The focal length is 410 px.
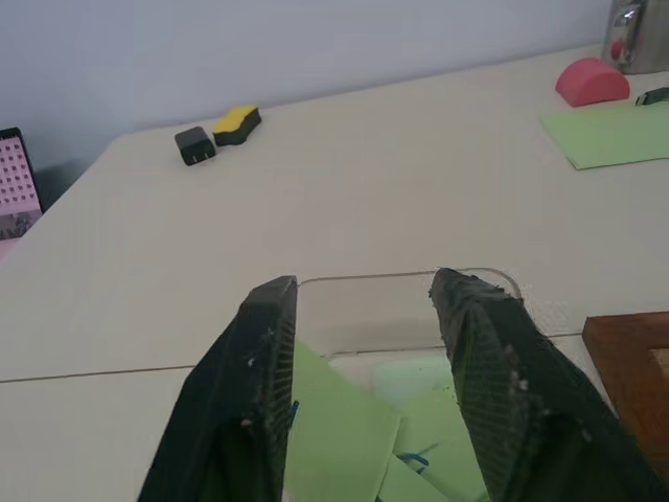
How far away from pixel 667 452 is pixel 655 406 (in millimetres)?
18

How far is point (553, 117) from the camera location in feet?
1.284

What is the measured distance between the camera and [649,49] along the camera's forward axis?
400mm

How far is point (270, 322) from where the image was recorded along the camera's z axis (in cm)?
7.2

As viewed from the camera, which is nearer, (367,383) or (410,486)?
(410,486)

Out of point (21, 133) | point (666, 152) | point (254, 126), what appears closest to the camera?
point (666, 152)

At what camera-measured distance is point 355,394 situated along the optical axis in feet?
0.606

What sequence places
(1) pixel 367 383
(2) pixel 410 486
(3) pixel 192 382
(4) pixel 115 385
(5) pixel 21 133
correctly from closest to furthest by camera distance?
1. (3) pixel 192 382
2. (2) pixel 410 486
3. (1) pixel 367 383
4. (4) pixel 115 385
5. (5) pixel 21 133

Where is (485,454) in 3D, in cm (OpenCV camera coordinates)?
(2.8, 3.6, 7.4)

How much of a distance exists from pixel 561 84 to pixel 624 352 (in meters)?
0.345

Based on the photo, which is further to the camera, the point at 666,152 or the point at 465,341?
the point at 666,152

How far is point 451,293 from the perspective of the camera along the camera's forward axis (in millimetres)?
88

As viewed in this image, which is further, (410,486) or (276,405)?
(410,486)

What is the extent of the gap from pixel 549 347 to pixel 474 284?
23 millimetres

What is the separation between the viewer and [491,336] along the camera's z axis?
0.223 ft

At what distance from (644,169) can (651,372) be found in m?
0.188

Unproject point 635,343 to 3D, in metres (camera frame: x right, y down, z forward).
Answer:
(0.139, 0.041, 0.187)

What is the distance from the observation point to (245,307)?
77mm

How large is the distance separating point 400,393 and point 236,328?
0.138m

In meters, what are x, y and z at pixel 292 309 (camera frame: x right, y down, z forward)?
(-0.009, 0.012, 0.092)

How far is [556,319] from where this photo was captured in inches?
8.45

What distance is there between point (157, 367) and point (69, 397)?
0.056 meters

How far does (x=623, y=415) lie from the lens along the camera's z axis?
168 mm
